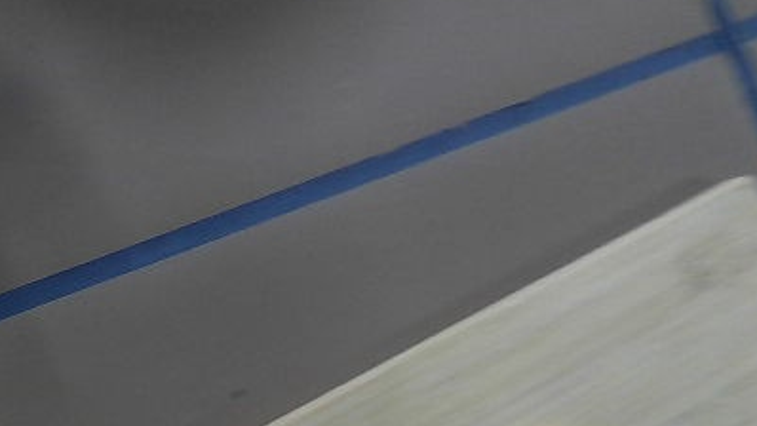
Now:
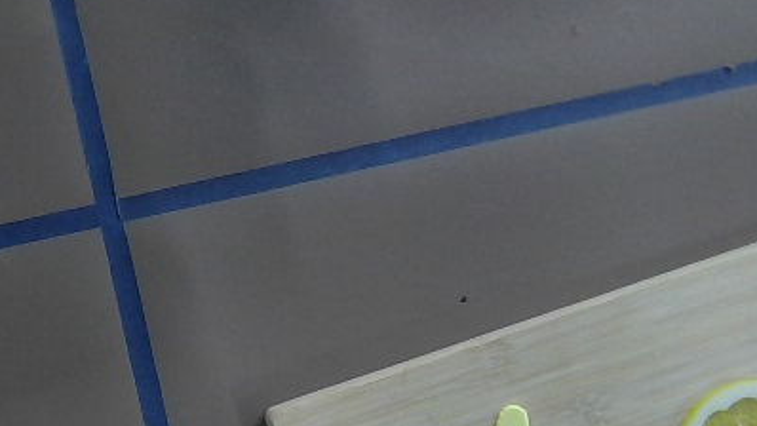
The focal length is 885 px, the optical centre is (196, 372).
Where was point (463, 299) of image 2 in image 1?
[238, 393]
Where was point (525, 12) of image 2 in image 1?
[253, 98]
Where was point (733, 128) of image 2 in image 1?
[475, 182]
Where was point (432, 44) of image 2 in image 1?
[165, 142]
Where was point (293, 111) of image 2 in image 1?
[34, 229]
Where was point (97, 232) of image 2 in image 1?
out of view
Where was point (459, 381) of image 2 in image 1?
out of view
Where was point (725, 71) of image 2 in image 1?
[458, 127]
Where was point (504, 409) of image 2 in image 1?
out of view
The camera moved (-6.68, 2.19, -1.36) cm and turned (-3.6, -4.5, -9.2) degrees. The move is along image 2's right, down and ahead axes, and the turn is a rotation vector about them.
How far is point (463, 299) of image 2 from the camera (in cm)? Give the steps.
Same point in image 1: (238, 393)
Lens distortion: small
Corrected for the turn = (238, 393) rotated by (3.6, 4.5, 9.2) degrees = (308, 350)
Disparity in x = 308 − 463 = -155 px
Pixels from centre = 308 − 196 = 112 px
Depth = (focal length × move right − pixels from centre × move ahead) / disparity = (885 × (-6.68) − 112 × (-1.36)) / (-155) = (-5911.8 − (-152.32)) / (-155) = -5759.48 / (-155) = 37.2 cm
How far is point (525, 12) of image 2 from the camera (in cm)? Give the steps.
Same point in image 1: (253, 98)
Lens distortion: small
Corrected for the turn = (253, 98) rotated by (3.6, 4.5, 9.2) degrees = (374, 52)
Disparity in x = 374 − 525 = -151 px
Pixels from centre = 374 − 196 = 178 px
Depth = (focal length × move right − pixels from centre × move ahead) / disparity = (885 × (-6.68) − 178 × (-1.36)) / (-151) = (-5911.8 − (-242.08)) / (-151) = -5669.72 / (-151) = 37.5 cm
